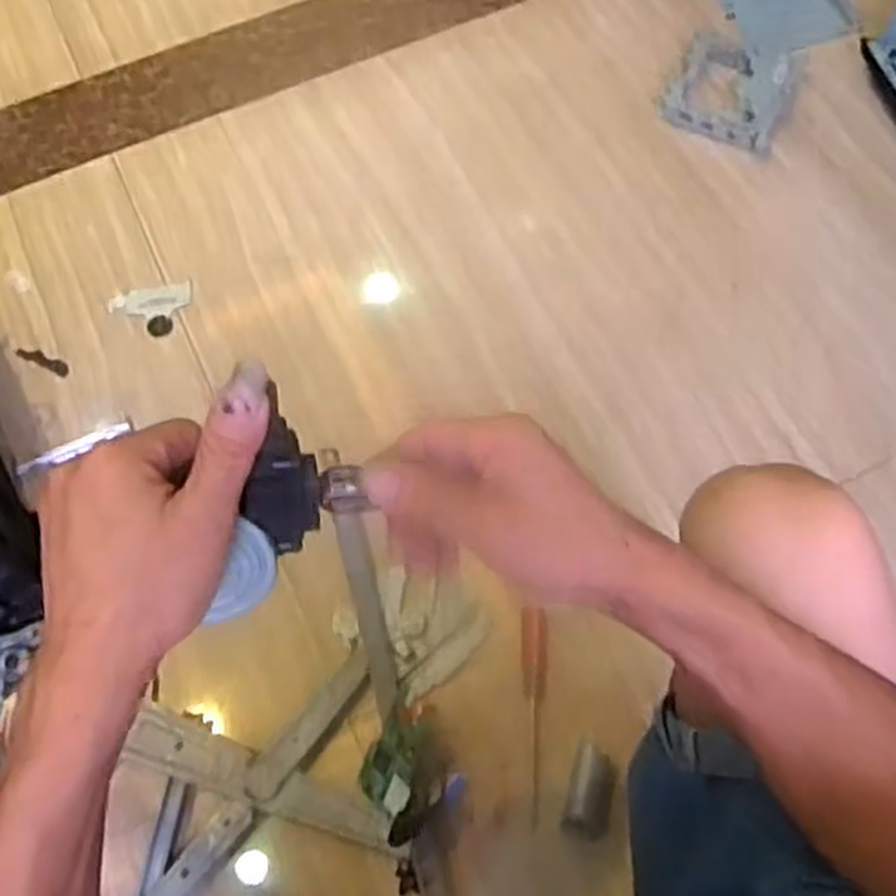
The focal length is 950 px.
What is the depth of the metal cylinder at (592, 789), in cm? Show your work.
Edge pixels: (598, 746), (579, 837)
True size: about 8.0 cm
Apparent size = sqrt((598 - 579)^2 + (837 - 746)^2) = 93 px
Distance from the camera = focal length * true size / apparent size = 950 * 8.0 / 93 = 81.7 cm
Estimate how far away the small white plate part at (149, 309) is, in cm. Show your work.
Edge pixels: (108, 309), (192, 296)
True size: about 10.0 cm
Apparent size = sqrt((192 - 108)^2 + (309 - 296)^2) = 85 px
Distance from the camera = focal length * true size / apparent size = 950 * 10.0 / 85 = 111.8 cm
